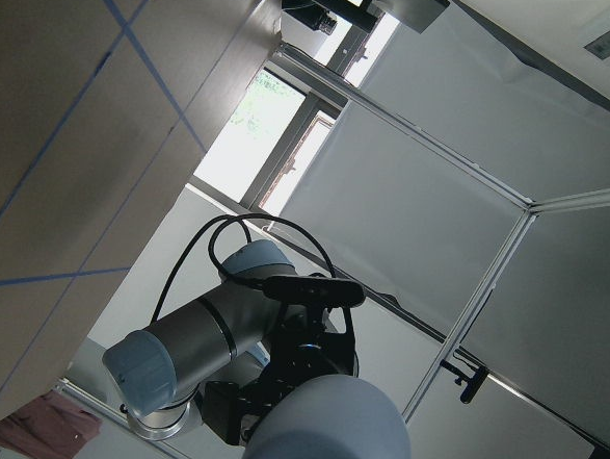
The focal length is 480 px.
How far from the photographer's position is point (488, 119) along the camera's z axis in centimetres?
280.7

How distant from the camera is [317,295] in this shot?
414 millimetres

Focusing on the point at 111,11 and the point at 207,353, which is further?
the point at 111,11

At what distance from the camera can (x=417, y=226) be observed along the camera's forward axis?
267.4 cm

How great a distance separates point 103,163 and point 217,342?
43.0cm

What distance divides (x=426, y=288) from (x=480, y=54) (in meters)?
1.382

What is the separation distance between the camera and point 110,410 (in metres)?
1.291

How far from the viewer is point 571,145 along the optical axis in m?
2.830

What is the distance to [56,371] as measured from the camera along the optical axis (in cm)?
123.0

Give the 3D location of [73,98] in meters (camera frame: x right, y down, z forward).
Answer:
(-0.287, -0.163, 0.594)

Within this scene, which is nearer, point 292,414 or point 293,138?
point 292,414

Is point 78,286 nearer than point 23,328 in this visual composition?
No

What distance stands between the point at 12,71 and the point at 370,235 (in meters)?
2.291

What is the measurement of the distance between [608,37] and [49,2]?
8.643 ft

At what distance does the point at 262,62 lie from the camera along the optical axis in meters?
1.358

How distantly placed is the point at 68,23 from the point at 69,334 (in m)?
0.860

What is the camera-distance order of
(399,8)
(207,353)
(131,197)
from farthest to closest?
(399,8), (131,197), (207,353)

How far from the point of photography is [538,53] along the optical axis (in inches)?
111.48

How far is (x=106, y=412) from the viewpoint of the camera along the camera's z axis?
1.283 metres

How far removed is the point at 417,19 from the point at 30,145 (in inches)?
34.51

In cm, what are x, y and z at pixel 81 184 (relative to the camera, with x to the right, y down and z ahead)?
(-35.1, -7.0, 75.1)

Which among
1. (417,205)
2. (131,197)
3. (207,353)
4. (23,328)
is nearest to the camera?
(207,353)

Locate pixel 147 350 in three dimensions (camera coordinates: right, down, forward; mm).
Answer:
(-157, 120, 473)
